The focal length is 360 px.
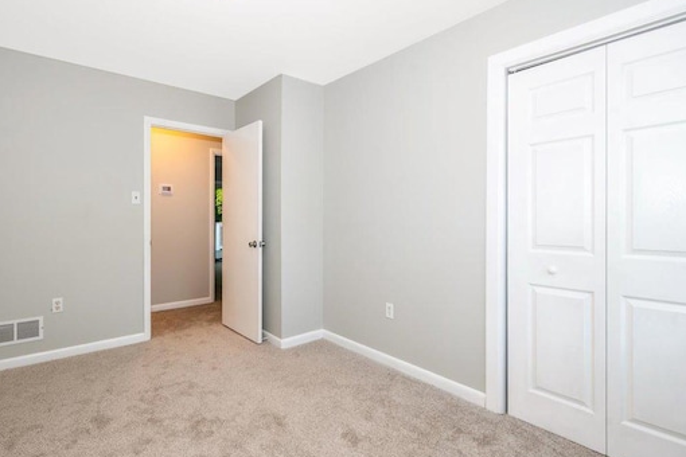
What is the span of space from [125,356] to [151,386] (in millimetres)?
685

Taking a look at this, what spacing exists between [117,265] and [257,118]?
75.3 inches

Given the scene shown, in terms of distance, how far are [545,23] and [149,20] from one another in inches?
94.7

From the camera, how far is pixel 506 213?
225cm

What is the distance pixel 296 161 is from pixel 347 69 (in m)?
0.93

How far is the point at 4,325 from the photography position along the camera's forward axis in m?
2.57

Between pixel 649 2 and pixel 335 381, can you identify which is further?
pixel 335 381

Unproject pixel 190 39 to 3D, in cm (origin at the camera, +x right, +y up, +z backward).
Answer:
(-112, 138, -251)

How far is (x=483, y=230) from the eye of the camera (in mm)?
2306

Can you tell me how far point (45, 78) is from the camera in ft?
8.90

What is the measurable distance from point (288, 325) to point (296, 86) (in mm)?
2217

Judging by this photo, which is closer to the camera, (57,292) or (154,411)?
(154,411)

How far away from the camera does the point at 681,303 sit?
1.71 m

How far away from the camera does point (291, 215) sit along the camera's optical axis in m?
3.30

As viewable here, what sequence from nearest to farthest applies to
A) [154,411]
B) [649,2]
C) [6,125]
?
[649,2] < [154,411] < [6,125]

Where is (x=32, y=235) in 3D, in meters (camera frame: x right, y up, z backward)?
(-2.49, -0.06, -2.68)

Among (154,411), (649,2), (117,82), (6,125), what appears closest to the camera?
(649,2)

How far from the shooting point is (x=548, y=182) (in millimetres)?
2083

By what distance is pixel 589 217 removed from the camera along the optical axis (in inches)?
76.7

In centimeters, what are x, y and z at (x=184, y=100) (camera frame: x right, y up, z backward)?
(-160, 130, -348)

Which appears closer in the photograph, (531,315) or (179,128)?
(531,315)

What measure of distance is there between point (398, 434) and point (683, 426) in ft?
4.09

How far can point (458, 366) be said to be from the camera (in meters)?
2.46
